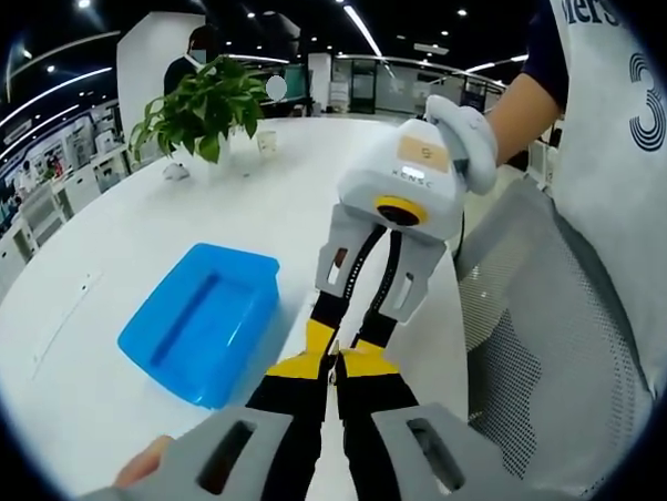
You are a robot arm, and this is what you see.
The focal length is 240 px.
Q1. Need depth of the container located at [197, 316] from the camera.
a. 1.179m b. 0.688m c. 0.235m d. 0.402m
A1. c.

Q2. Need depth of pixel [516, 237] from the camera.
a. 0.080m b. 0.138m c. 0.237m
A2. c.

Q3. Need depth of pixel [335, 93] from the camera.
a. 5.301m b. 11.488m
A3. a.

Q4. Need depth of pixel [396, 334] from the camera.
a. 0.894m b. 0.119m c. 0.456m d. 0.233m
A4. d.

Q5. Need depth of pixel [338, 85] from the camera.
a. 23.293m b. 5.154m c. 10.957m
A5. b.

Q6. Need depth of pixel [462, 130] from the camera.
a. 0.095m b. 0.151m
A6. a.

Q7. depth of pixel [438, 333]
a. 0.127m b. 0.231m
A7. b.

